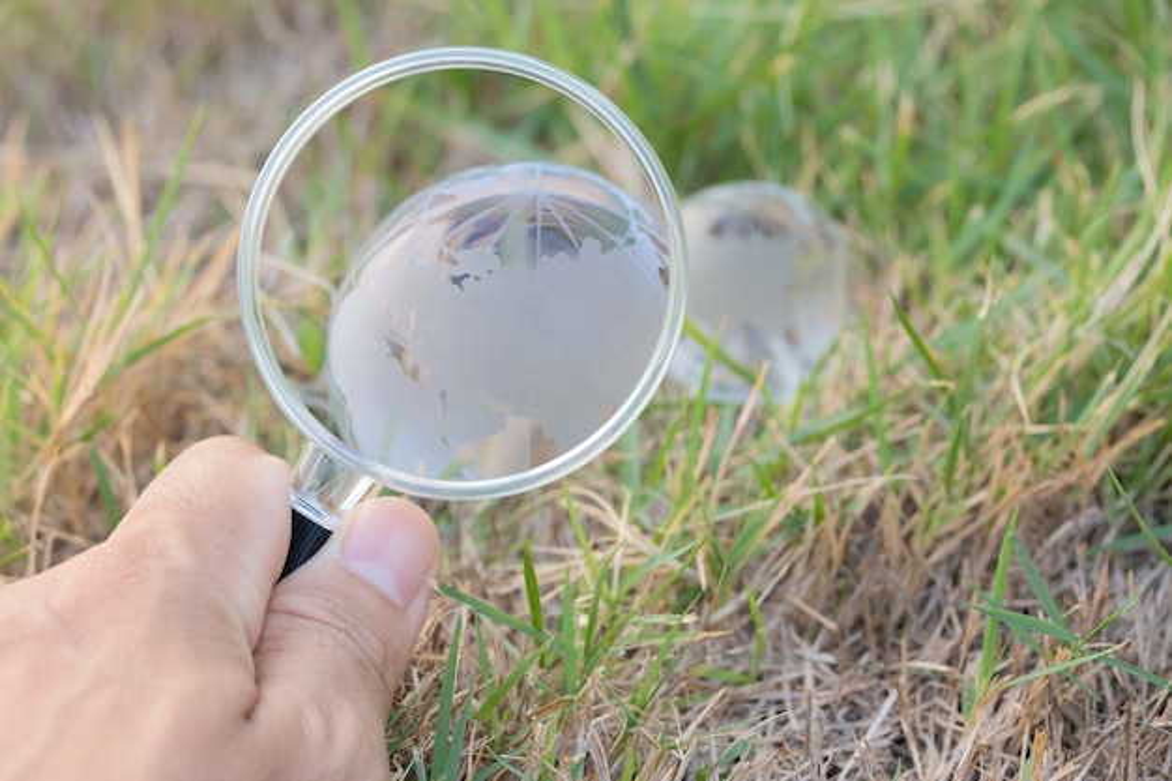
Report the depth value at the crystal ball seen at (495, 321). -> 28.4 centimeters
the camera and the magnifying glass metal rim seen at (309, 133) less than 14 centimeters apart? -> no
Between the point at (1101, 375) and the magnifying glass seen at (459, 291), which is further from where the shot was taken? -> the point at (1101, 375)
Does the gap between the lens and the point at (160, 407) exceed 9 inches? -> yes
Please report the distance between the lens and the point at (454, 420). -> 28.3 centimeters
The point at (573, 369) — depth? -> 28.4 centimeters
